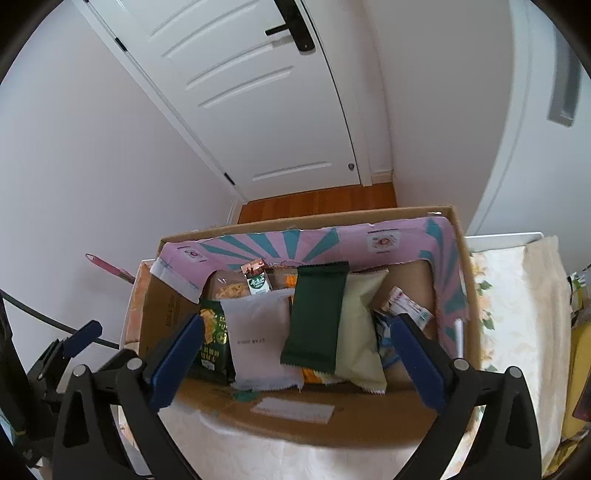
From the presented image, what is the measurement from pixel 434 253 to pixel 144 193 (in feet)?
3.38

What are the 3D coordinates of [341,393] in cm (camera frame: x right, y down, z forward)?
(4.4, 13.8, 18.7)

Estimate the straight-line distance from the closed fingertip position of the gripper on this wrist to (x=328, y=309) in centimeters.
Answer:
6.0

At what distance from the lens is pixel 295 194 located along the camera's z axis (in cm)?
137.5

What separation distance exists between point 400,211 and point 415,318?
0.12 metres

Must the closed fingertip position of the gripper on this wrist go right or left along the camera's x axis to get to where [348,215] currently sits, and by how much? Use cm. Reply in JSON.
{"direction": "right", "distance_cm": 3.9}

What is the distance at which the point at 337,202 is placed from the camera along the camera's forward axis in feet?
4.07

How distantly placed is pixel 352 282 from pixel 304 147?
1.01m

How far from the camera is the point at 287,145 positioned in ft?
3.43

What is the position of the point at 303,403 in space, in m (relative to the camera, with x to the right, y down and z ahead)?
(0.006, 0.132, 0.165)

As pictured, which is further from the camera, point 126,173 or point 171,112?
point 171,112

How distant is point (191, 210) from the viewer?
3.564 ft

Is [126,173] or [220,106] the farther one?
[220,106]

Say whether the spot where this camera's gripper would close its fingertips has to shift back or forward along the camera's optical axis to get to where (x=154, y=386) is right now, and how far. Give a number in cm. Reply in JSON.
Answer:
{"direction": "back", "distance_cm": 7.4}

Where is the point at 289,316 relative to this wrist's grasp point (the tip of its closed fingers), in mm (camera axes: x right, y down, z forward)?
(-7, 23, 74)

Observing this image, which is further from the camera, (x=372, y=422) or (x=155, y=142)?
(x=155, y=142)

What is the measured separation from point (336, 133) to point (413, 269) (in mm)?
926

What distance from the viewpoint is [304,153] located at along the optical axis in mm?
1082

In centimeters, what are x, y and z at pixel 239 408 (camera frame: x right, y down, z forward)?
(-4.6, 13.0, 15.0)

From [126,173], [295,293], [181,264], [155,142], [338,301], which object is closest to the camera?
[338,301]

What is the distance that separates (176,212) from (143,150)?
0.35 m

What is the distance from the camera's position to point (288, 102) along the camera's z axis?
0.82 m

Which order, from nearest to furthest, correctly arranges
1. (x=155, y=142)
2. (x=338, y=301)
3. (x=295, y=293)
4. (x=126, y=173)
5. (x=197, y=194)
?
(x=338, y=301)
(x=295, y=293)
(x=126, y=173)
(x=155, y=142)
(x=197, y=194)

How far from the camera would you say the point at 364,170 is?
1118 mm

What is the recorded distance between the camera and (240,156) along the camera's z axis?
1133 mm

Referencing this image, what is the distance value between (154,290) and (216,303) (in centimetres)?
7.9

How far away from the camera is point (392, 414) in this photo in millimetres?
126
